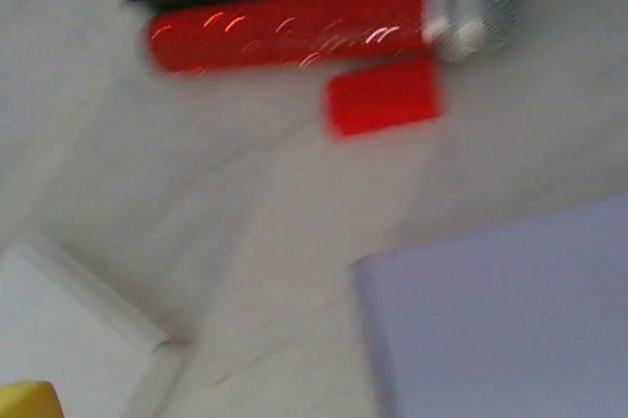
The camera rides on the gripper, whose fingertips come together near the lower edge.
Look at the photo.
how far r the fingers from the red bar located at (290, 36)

282 mm

